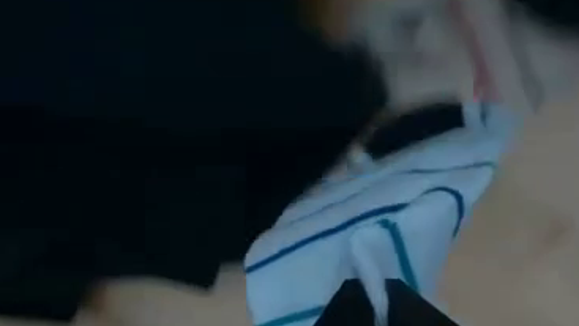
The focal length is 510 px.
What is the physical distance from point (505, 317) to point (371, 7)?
0.189 metres

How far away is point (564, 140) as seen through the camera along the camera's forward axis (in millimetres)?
266

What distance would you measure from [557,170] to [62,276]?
26.9cm

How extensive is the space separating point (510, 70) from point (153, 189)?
0.614ft

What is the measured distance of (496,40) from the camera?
0.264 meters

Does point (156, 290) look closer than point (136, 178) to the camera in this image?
No

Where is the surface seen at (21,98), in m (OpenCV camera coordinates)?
(-0.093, -0.022, 0.186)

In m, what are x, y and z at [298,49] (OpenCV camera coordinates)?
(0.004, -0.042, 0.197)

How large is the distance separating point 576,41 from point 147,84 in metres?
0.210

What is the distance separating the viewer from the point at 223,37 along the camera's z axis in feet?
0.630

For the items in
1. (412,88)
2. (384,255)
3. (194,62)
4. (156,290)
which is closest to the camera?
(384,255)

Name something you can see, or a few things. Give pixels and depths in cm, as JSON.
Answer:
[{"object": "white striped sock", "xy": [362, 233], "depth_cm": 11.2}]

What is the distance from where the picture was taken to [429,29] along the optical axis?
26.2 centimetres

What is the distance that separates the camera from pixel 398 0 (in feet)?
0.933

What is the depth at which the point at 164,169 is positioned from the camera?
0.727 feet

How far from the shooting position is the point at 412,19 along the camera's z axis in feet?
0.880

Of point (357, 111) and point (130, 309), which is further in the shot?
point (130, 309)

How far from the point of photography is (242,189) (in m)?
0.230
